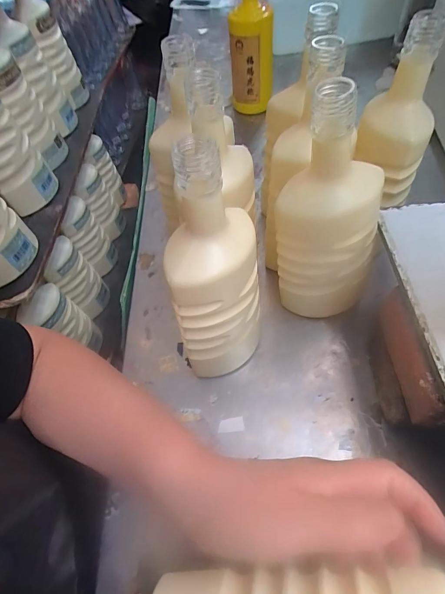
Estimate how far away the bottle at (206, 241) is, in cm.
30.1
